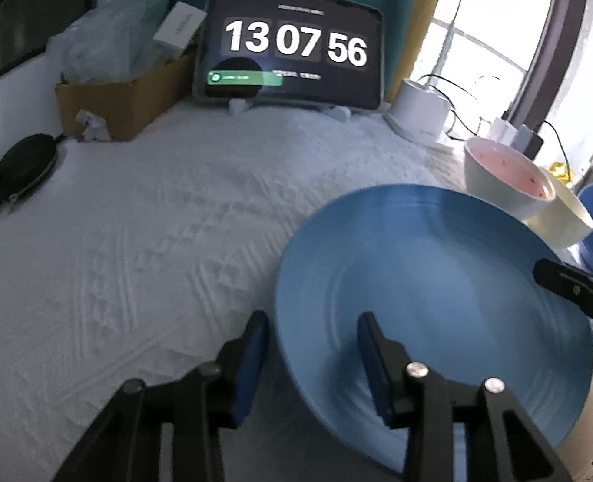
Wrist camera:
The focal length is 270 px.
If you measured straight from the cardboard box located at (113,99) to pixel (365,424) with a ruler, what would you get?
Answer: Just about 11.9 inches.
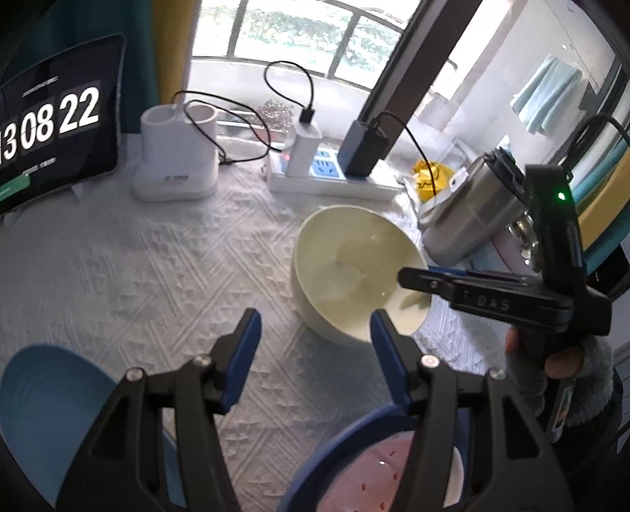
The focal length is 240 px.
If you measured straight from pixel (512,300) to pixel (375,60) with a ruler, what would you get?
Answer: Just about 77.2 inches.
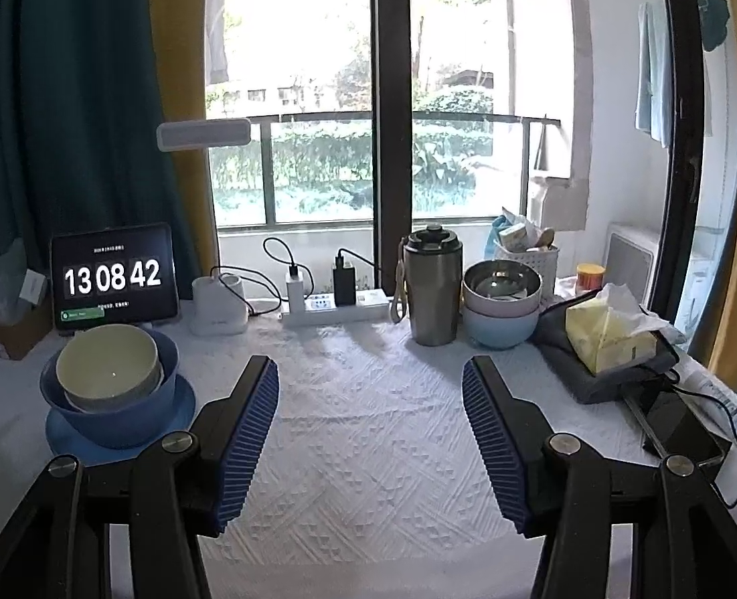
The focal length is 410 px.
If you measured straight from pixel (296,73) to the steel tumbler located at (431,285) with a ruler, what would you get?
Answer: Just about 60.5 inches.
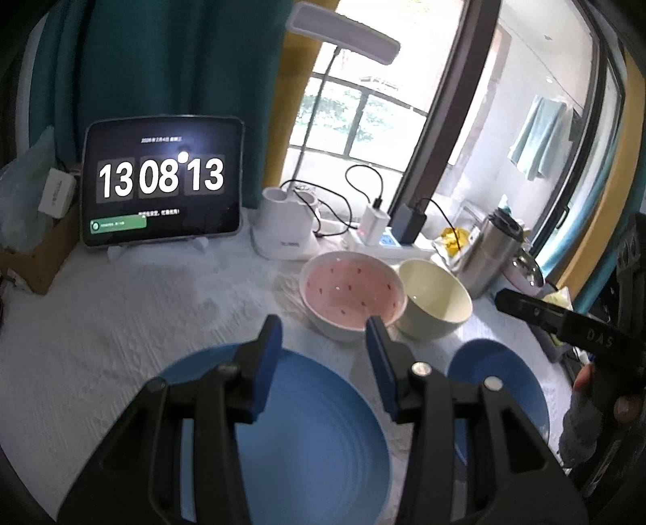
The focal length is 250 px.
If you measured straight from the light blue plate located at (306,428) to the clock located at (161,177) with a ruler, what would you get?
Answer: Just about 13.4 inches.
